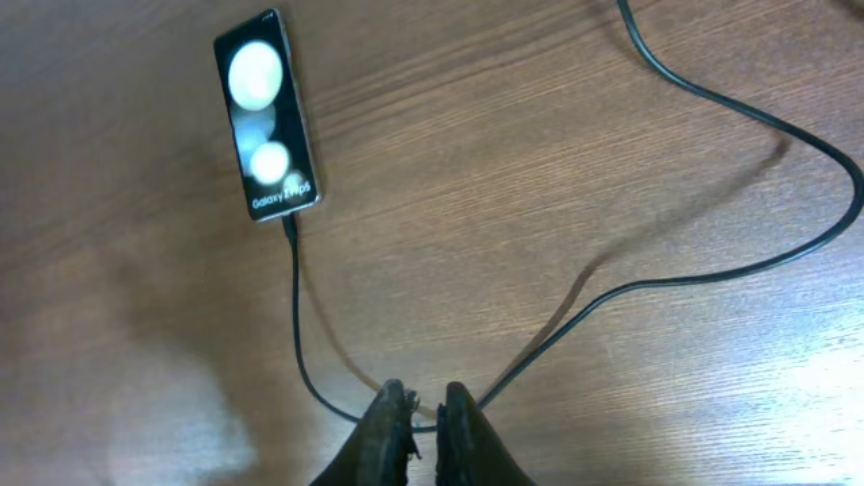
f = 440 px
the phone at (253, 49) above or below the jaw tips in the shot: above
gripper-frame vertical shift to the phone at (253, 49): 3 in up
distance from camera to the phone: 14 in
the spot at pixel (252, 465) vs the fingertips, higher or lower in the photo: lower
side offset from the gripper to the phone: 6 in left
